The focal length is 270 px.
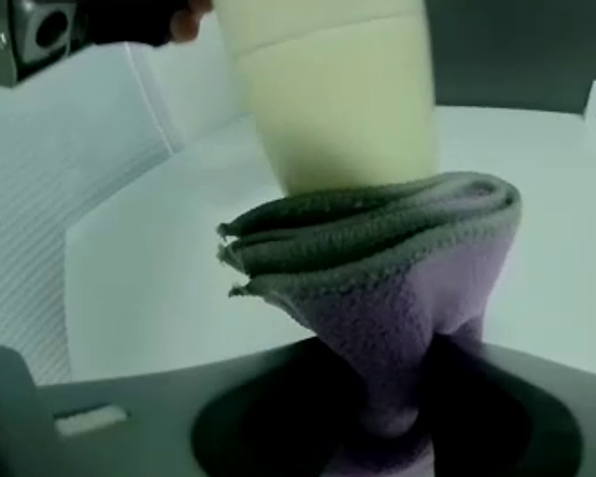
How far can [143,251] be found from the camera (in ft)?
1.190

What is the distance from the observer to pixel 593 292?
3.89 inches

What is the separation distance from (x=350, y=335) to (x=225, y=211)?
29.7 cm

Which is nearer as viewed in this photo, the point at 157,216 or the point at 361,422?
the point at 361,422

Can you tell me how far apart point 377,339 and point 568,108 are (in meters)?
0.431

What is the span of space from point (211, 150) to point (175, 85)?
303 mm

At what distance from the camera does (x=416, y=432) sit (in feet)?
0.311

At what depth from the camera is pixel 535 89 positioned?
25.0 centimetres

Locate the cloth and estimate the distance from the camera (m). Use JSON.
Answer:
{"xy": [373, 247], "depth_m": 0.083}

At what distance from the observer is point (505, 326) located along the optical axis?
0.120 m

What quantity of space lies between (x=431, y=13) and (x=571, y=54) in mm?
217

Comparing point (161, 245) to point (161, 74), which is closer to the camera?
point (161, 245)

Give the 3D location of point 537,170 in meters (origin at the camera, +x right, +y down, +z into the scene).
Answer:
(0.226, -0.064, 0.188)

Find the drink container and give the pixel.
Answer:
[330, 22]

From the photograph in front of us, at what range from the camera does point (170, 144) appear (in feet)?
2.587

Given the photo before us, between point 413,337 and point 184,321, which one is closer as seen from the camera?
point 413,337

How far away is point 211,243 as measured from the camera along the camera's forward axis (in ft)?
1.018

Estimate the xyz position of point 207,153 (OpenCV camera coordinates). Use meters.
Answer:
(-0.206, -0.182, 0.613)

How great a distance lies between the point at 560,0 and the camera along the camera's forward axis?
5.91 inches
